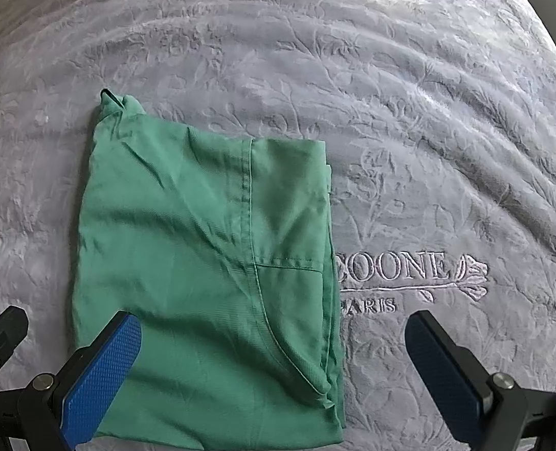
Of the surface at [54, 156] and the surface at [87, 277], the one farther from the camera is the surface at [54, 156].
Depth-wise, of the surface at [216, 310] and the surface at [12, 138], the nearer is the surface at [216, 310].
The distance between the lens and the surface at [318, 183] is 27.2cm.
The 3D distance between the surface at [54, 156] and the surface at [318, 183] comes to 33.2cm.
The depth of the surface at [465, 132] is 31.2cm.
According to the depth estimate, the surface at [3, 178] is 31.9cm from the camera.
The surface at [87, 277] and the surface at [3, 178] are 26.3cm apart.
